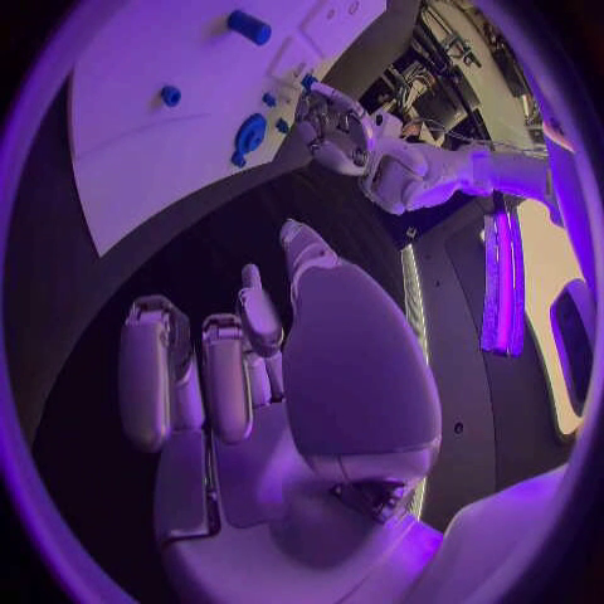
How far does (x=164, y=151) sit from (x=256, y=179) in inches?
12.53

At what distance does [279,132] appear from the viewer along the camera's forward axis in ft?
0.958

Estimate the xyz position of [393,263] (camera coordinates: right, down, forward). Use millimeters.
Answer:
(1287, -410, 2031)

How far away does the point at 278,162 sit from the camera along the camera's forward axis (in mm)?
441

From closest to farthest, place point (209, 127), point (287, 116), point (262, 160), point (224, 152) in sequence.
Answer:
point (209, 127)
point (224, 152)
point (287, 116)
point (262, 160)

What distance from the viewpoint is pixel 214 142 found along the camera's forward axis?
17.3 cm

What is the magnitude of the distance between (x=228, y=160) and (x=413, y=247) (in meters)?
2.990

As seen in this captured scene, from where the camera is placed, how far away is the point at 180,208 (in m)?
0.223

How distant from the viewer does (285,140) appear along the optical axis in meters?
0.351

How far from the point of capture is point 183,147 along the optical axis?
13.5 cm

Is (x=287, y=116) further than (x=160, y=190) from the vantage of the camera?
Yes

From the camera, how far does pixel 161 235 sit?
217 mm

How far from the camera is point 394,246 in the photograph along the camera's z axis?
7.667 ft

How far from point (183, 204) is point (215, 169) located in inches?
2.79

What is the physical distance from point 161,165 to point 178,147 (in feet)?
0.078

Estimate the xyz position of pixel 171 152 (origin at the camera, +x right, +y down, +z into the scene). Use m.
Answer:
(-0.136, -0.130, 0.126)

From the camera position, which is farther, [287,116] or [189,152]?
[287,116]

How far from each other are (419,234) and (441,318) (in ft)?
4.703

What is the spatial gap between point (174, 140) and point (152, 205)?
72 millimetres

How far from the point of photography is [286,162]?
19.18 inches

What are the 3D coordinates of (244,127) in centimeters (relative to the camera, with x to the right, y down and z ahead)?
(-7.6, -20.3, 19.0)

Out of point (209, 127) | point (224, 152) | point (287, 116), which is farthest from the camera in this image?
point (287, 116)
